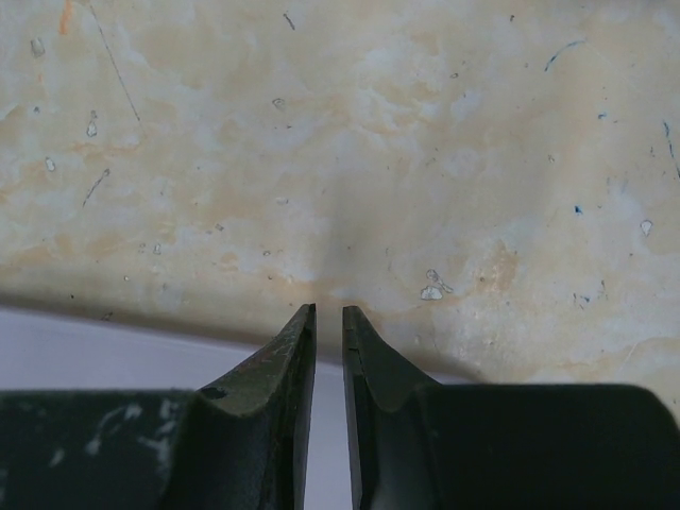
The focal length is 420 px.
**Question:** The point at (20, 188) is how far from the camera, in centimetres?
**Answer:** It's roughly 17.5 centimetres from the lens.

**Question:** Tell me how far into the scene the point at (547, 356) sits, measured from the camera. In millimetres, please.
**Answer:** Its depth is about 163 millimetres.

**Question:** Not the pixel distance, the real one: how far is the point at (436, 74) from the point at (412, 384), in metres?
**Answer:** About 0.123 metres, straight-line.

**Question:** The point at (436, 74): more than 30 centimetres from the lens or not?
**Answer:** no

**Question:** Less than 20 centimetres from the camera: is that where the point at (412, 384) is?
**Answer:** yes

